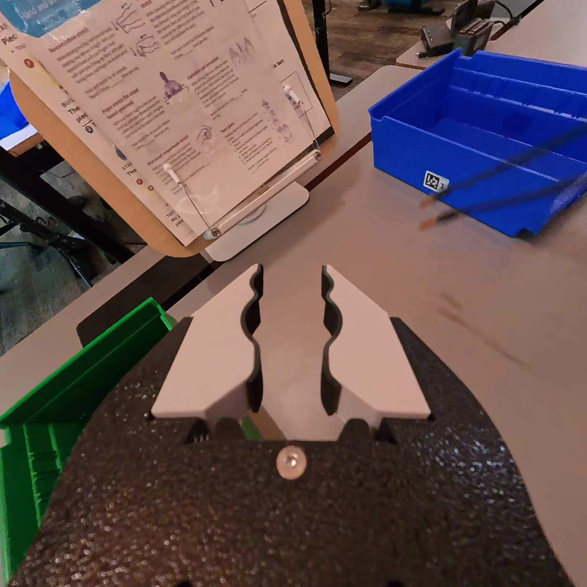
Q: Quick check: how far is the surface at (x=172, y=415) from the table seen at (x=365, y=254)?
A: 37.2 centimeters
B: 80.5 centimeters
A: A: 37.2 centimeters
Q: If I drew a straight line from the surface at (x=371, y=304) to the surface at (x=303, y=99), how long would it be?
A: 37.3 centimeters
B: 21.4 centimeters
C: 113.0 centimeters
D: 64.9 centimeters
A: A: 37.3 centimeters
Q: From this vantage point, how far off is the table seen at (x=365, y=254)?
A: 39.2 centimeters
B: 25.2 centimeters
C: 16.2 centimeters
D: 10.4 centimeters
A: A: 39.2 centimeters
Q: How far does the camera sit from the surface at (x=172, y=415)?
A: 10.5 centimeters
B: 6.2 centimeters
A: B: 6.2 centimeters
Q: Depth ordering question: the surface at (x=481, y=31) in front of the surface at (x=384, y=287) relative to the camera?
A: No
B: Yes
A: A: No
Q: Give me the direct distance from the surface at (x=456, y=88) to the surface at (x=384, y=287).
A: 41.5 centimeters
B: 19.0 centimeters
A: A: 41.5 centimeters
Q: depth from camera for the surface at (x=456, y=88)
A: 45.3 centimeters
B: 99.2 centimeters
C: 67.0 centimeters
A: A: 45.3 centimeters
Q: How far from the camera would you say the surface at (x=303, y=99) is?
A: 34.8 centimeters
B: 94.1 centimeters
C: 57.3 centimeters
A: A: 34.8 centimeters
